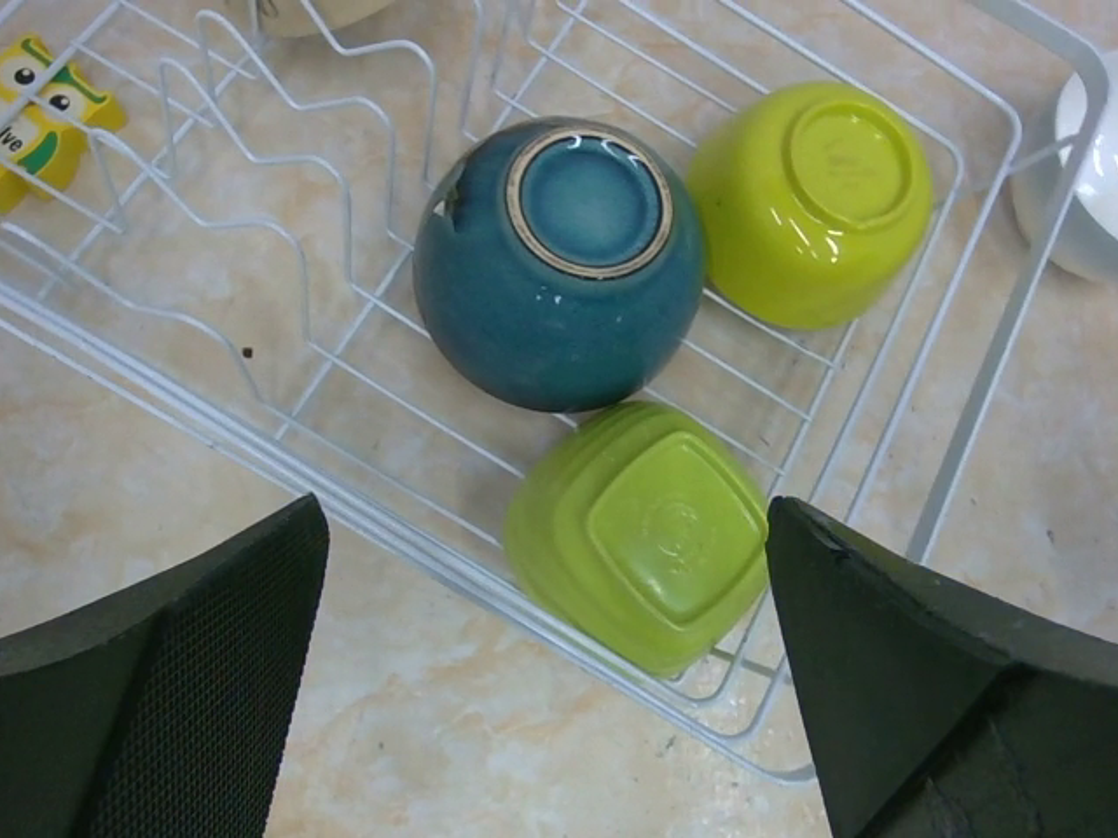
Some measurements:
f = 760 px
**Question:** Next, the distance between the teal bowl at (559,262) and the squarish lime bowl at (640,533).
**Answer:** About 9.9 cm, straight-line.

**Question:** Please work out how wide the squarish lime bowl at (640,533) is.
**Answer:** Maybe 9.3 cm.

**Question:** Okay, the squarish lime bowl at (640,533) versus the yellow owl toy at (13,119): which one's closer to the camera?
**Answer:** Looks like the squarish lime bowl.

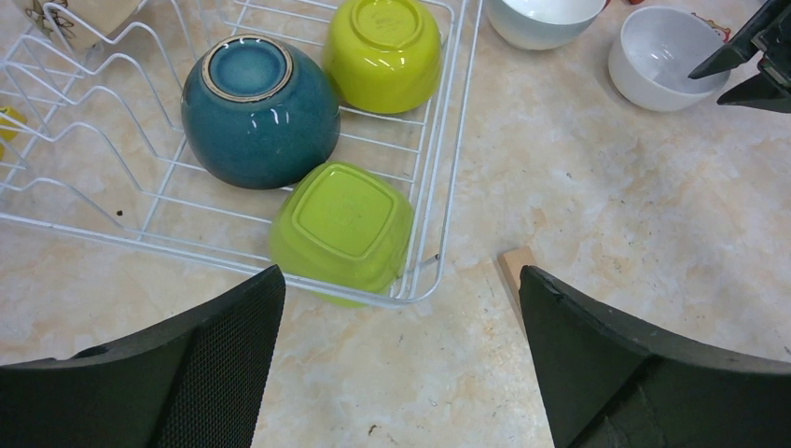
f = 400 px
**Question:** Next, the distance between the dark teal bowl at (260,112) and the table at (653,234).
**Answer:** About 35.4 cm, straight-line.

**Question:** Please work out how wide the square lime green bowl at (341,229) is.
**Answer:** Maybe 9.0 cm.

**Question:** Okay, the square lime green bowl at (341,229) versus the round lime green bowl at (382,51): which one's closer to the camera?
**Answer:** Looks like the square lime green bowl.

